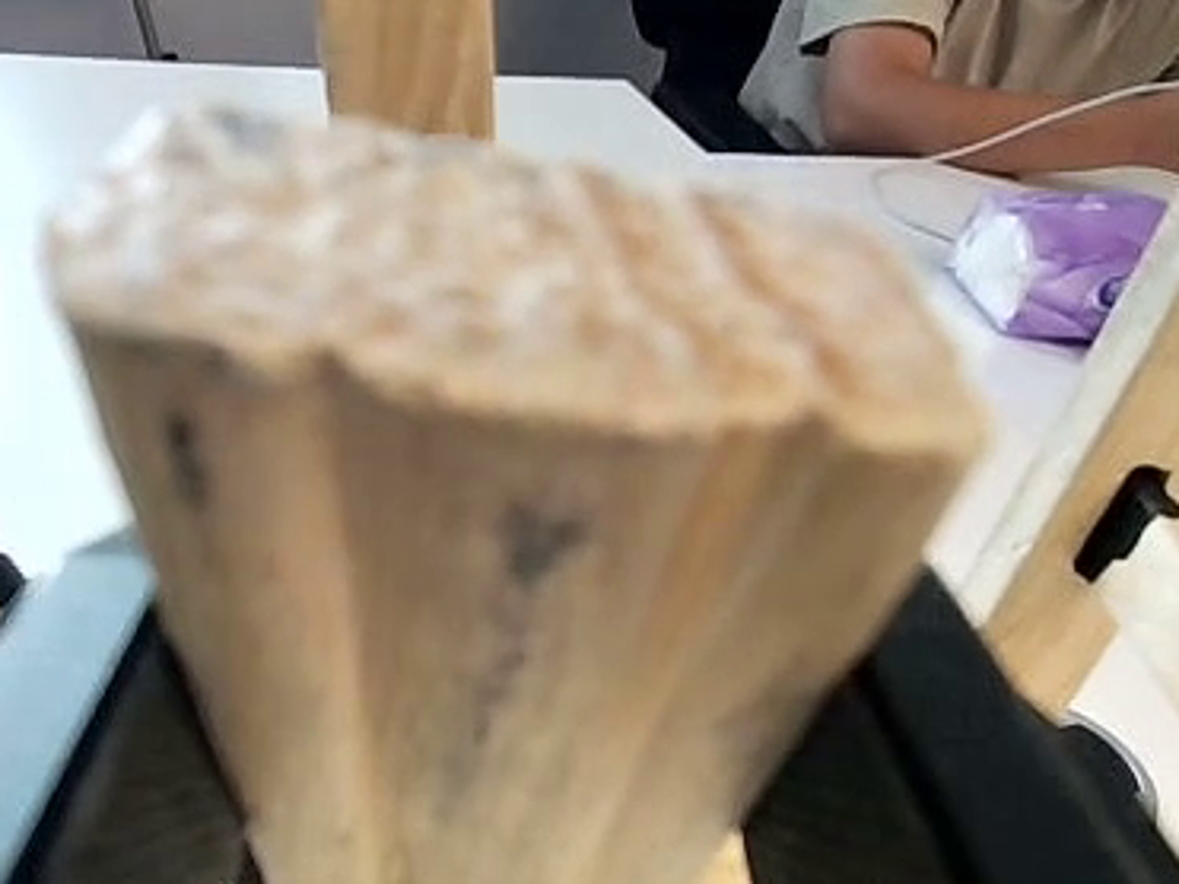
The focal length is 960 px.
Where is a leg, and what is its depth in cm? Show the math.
Pixel: (481, 640)
Endpoints: (190, 674), (966, 373)
Apparent size = √((966 - 190)² + (674 - 373)²) = 832 px
Actual size ≈ 5.4 cm
Depth = focal length × actual size / apparent size = 960 × 5.4 / 832 = 6.2 cm
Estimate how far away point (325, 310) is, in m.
0.055
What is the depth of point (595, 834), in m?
0.075
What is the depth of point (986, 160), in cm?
83.7
